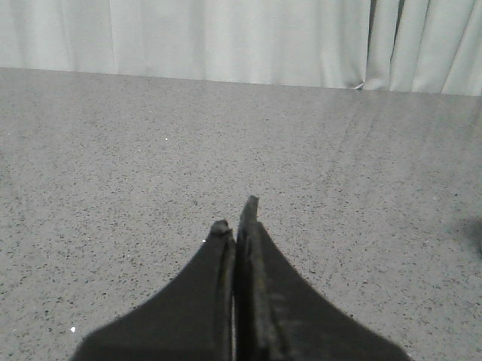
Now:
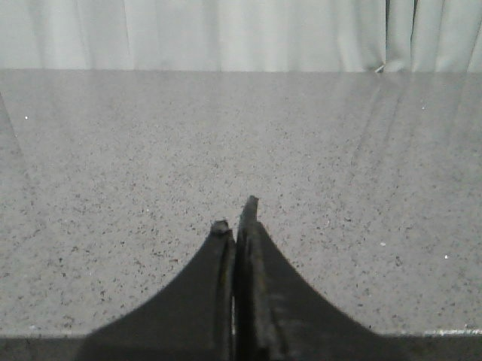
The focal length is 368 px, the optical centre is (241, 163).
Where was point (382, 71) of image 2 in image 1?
[361, 88]
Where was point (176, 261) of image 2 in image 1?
hidden
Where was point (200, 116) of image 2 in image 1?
[182, 138]
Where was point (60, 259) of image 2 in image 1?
[45, 307]
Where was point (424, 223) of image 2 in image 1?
[380, 274]
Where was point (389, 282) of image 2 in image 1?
hidden
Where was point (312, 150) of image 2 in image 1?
[287, 185]
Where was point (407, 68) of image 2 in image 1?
[385, 87]
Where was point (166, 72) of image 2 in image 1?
[151, 79]
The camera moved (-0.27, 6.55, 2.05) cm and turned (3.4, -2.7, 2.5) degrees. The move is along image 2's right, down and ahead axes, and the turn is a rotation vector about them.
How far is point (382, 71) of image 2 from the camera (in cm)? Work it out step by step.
Same point in image 1: (361, 88)
Lens distortion: small
Without the rotation = (361, 88) rotated by (-3.4, 2.7, -2.5) degrees = (376, 104)
Disparity in y = 104 - 71 = 33 px
Pixels from centre = 104 - 163 = -59 px
Depth = (focal length * move down - pixels from centre * move ahead) / disparity = (368 * 6.55 - (-59) * 2.05) / 33 = (2410.4 - (-120.95)) / 33 = 2531.35 / 33 = 76.7 cm
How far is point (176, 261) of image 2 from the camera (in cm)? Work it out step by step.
Same point in image 1: hidden, so can't triangulate
Depth: about 26.4 cm
